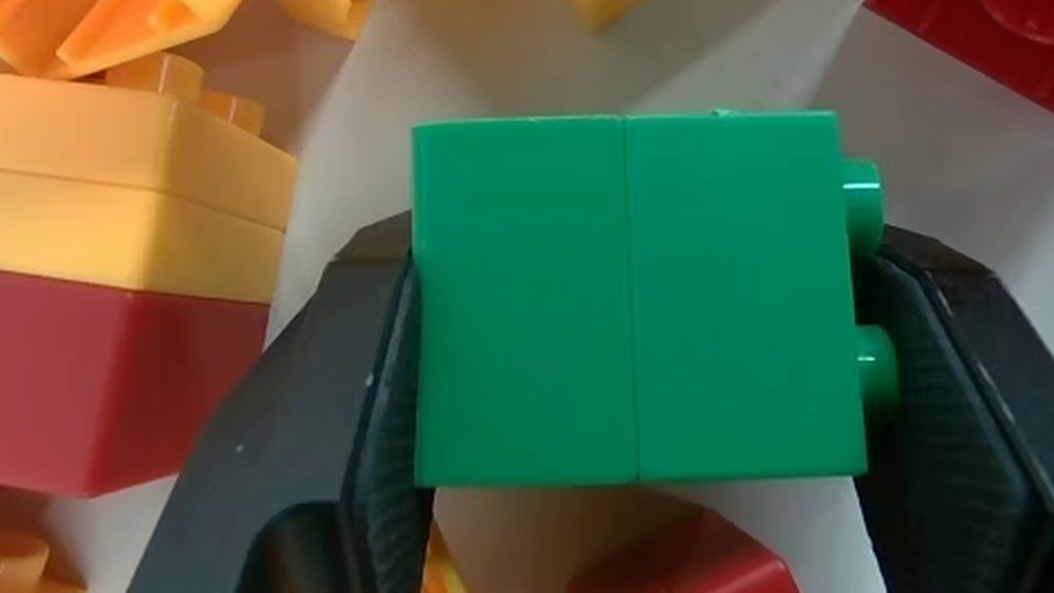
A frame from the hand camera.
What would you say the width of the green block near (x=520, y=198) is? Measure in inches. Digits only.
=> 0.7
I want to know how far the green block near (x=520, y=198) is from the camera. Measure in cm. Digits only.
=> 8.1
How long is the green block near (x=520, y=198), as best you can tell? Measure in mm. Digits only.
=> 33
